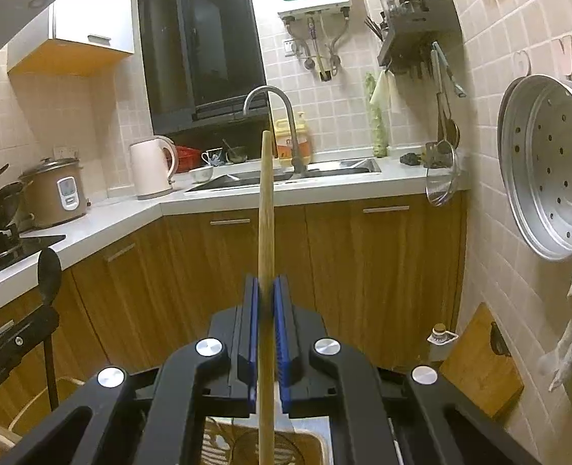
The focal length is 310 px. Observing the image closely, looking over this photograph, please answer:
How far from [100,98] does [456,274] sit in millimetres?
1795

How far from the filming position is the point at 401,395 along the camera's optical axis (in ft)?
0.223

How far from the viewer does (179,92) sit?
1559 millimetres

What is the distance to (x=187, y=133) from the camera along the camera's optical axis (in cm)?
162.2

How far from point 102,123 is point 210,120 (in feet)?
1.932

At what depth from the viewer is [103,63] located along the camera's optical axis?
1.191 meters

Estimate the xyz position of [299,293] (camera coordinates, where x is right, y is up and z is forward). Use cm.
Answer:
(4.6, -21.5, 108.3)

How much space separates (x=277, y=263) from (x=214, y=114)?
0.946 m

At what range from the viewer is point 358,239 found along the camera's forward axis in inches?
38.30

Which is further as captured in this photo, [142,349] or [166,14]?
[166,14]

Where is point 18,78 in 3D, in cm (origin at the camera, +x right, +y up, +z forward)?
(-115.5, 64.8, 85.5)

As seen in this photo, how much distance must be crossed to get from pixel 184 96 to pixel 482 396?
72.52 inches

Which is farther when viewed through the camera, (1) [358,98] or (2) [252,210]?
(1) [358,98]

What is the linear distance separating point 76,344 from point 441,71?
1.222 metres

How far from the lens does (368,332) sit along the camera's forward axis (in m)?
1.085

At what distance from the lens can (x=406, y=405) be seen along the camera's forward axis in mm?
66

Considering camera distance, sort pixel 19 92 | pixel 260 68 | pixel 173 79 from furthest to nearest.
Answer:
pixel 173 79 → pixel 260 68 → pixel 19 92

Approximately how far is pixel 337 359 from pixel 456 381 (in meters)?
0.882

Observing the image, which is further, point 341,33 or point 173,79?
point 173,79

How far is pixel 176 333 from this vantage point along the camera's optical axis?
1136mm

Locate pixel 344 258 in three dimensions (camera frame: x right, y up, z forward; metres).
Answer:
(0.189, -0.086, 1.005)

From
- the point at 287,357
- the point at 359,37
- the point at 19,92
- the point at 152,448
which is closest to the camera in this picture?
the point at 152,448

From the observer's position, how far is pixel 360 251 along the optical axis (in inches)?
38.82
